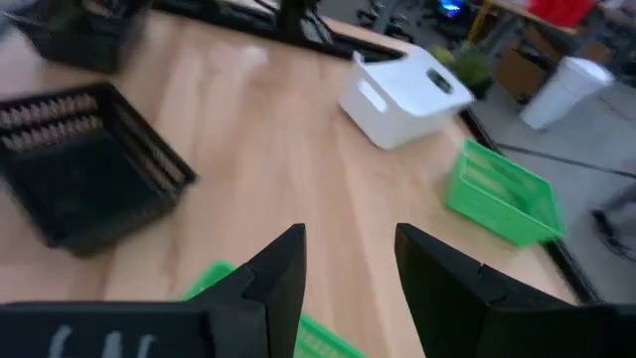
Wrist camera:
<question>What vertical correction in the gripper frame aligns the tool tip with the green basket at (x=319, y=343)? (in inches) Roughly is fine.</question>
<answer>down by 5</answer>
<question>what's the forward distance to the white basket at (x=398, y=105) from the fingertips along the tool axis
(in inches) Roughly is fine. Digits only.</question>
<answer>13</answer>
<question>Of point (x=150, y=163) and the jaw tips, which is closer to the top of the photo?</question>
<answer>Point (x=150, y=163).</answer>
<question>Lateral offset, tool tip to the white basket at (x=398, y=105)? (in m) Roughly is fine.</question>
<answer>right by 0.09</answer>
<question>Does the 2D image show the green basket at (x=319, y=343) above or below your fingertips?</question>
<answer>Below.</answer>
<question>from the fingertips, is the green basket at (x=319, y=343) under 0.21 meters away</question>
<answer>Yep.</answer>
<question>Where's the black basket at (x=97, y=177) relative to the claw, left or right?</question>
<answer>left</answer>
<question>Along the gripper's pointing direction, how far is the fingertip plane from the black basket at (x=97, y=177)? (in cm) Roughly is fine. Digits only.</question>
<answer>19</answer>
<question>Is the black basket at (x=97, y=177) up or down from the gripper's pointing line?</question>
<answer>down</answer>
